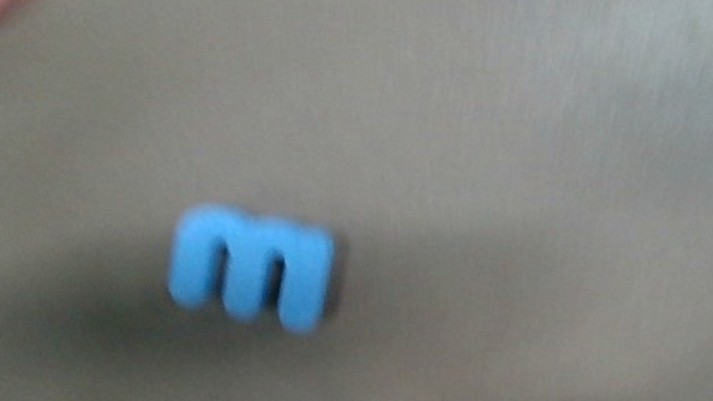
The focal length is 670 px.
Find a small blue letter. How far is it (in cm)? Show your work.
Position in the image: (215, 235)
Endpoints: (173, 250), (329, 285)
Apparent span = √((329 - 173)² + (285 - 250)²) = 160 px
Physical span ≈ 3.9 cm
Distance from the camera = focal length · physical span / apparent span = 670 · 3.9 / 160 = 16.3 cm
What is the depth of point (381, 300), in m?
0.166
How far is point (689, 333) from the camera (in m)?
0.162
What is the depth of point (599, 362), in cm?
16.4
